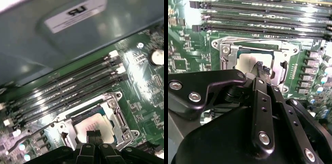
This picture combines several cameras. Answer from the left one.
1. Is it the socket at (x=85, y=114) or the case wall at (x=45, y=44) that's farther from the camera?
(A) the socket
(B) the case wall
(A)
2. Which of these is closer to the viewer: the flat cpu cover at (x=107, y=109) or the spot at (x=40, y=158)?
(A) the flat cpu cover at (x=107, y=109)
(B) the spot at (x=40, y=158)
(B)
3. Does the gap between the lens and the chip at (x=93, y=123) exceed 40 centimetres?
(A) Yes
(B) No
(B)
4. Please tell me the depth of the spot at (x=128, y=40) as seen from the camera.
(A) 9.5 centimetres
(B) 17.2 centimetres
(B)
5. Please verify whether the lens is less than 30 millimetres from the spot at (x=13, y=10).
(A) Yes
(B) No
(B)
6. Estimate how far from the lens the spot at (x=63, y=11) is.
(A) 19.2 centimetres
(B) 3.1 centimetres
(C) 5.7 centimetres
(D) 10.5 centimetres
(C)
